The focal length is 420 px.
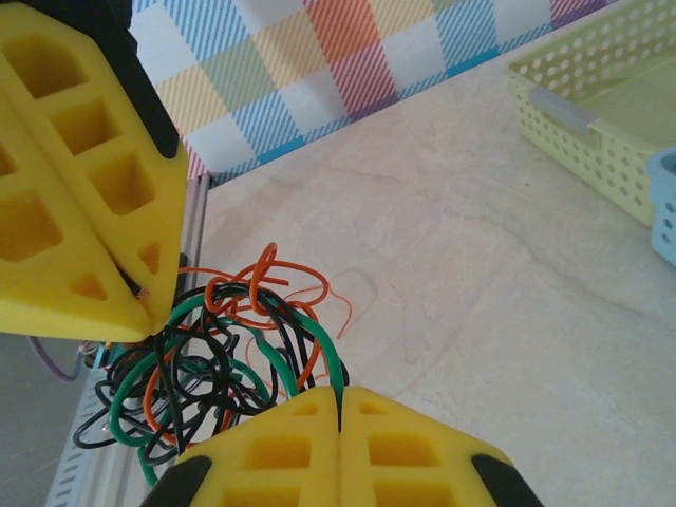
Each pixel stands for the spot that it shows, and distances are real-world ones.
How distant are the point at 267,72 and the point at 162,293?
62.5 centimetres

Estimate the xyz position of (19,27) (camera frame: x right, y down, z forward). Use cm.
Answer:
(-5.4, -3.9, 7.1)

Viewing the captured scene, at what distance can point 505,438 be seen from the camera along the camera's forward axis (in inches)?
10.61

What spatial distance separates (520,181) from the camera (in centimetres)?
42.1

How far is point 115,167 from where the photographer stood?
8.0cm

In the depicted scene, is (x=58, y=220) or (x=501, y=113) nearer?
(x=58, y=220)

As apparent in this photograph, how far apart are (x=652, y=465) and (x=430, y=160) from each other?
1.190ft

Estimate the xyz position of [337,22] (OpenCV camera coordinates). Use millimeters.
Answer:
(6, -340, 604)

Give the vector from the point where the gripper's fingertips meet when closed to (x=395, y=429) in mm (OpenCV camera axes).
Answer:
(9, -5, -21)

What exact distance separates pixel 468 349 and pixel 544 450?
0.281ft

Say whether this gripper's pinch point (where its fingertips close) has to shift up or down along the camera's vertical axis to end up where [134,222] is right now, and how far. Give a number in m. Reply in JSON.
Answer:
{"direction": "up", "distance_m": 0.041}

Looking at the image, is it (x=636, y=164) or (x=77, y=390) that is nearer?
(x=636, y=164)

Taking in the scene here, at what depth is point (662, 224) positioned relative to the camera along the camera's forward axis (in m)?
0.29

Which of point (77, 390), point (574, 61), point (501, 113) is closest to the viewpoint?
point (574, 61)

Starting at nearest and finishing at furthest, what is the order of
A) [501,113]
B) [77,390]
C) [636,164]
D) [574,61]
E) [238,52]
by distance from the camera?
[636,164]
[574,61]
[77,390]
[501,113]
[238,52]

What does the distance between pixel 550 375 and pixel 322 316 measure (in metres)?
0.20

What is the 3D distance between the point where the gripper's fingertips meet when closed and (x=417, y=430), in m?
0.03

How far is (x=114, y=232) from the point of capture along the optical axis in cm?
7.8

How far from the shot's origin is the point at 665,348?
0.880ft

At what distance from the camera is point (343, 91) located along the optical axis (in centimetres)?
67.3

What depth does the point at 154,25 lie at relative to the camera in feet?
1.87

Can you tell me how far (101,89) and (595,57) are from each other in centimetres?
51.2

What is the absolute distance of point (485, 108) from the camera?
53.2 cm

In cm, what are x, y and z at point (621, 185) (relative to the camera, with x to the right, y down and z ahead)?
(23.2, -5.6, 33.1)

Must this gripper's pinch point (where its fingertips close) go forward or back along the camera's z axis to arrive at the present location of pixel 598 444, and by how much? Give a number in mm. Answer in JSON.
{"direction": "forward", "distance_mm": 156}

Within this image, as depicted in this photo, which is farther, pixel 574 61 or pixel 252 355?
pixel 574 61

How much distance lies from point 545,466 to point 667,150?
0.709ft
